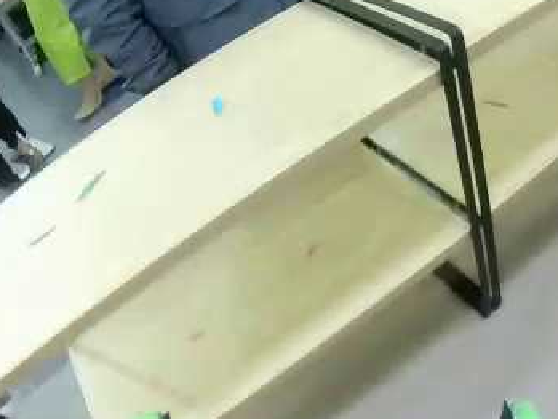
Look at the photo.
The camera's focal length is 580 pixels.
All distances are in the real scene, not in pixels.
I'd like to know the distance between the spot at (271, 208) and the spot at (290, 66).
Close to 8.3 inches.
The spot at (232, 163) is how far from the camera?
It's about 15.8 inches away.
Tell me the distance from the viewpoint to the spot at (290, 66).
I'd say 18.0 inches.
Tell me if the spot at (336, 32) is beyond 8 inches from the camera. Yes or no?
yes
What is the range offset of the spot at (5, 144) behind the spot at (90, 389)?
The gap is 78.1 inches.
Depth estimate for the spot at (271, 208), please.
Around 25.0 inches.
Taking depth into account, what's the distance between the spot at (344, 367) and the spot at (5, 144)?
Straight line: 94.2 inches.
